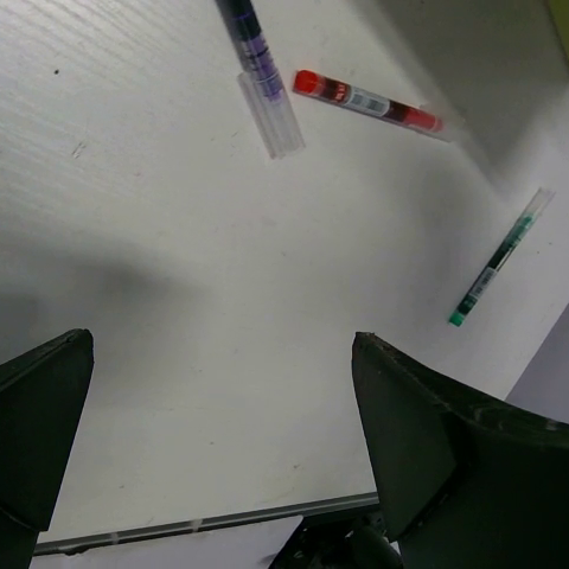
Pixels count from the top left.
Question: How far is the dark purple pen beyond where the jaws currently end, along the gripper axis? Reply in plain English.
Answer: 10.9 centimetres along the approach axis.

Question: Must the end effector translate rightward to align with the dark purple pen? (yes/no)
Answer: yes

